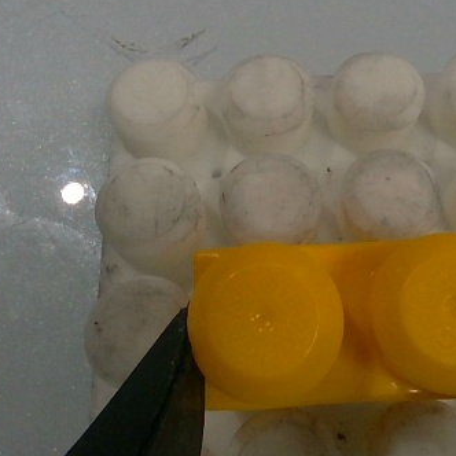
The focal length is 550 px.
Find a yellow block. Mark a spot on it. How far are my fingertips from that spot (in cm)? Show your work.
Where the fingertips would meet: pixel (334, 304), depth: about 10.2 cm
Yellow block: pixel (419, 317), depth: about 8.5 cm
Ahead = object depth - fingertip depth = 8.5 - 10.2 = -1.7 cm
Right of the fingertips: about 1.2 cm
Down from the fingertips: about -0.1 cm
Straight-line distance = sqrt(ahead^2 + right^2 + down^2) = sqrt((-1.7)^2 + 1.2^2 + (-0.1)^2) = 2.1 cm
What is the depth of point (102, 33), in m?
0.193
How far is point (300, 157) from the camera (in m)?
0.147
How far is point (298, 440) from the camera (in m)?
0.113
